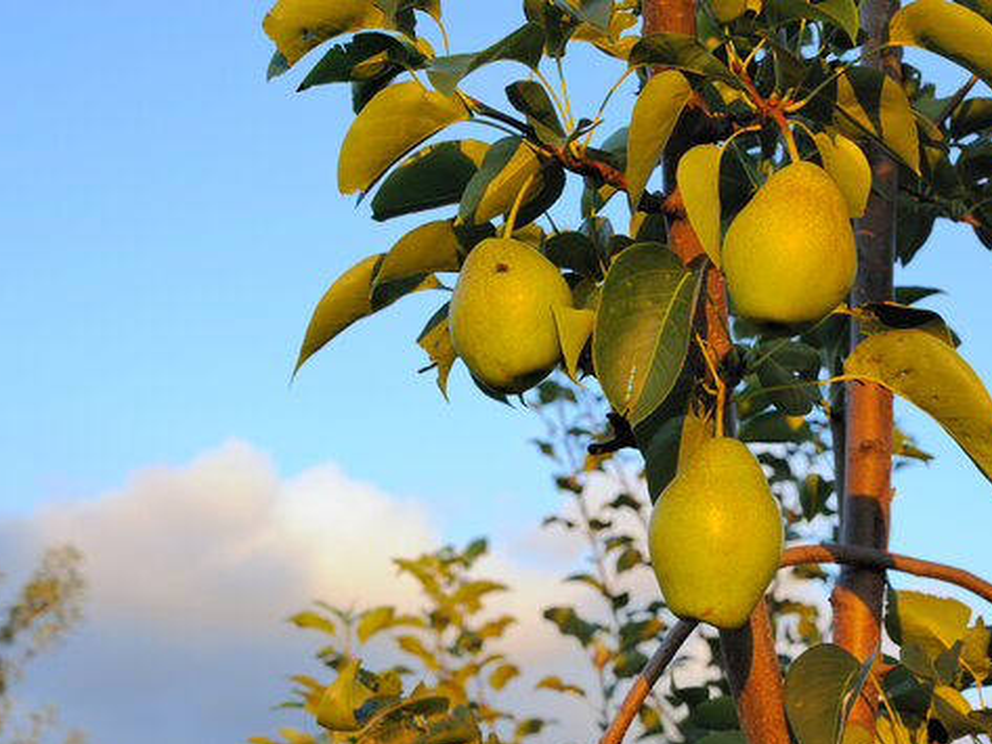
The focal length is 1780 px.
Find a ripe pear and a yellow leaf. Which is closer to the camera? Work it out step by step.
Ripe pear: pixel (716, 535), depth ≈ 81.6 cm
Yellow leaf: pixel (936, 390), depth ≈ 91.0 cm
Compare the depths: 81.6 < 91.0
Closer: ripe pear
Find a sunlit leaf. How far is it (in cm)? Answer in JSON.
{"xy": [642, 327], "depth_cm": 82.3}
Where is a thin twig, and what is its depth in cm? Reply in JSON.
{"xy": [938, 575], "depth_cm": 104.1}
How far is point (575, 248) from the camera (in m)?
0.94
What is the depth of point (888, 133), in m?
0.92
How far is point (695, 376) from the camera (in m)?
0.91
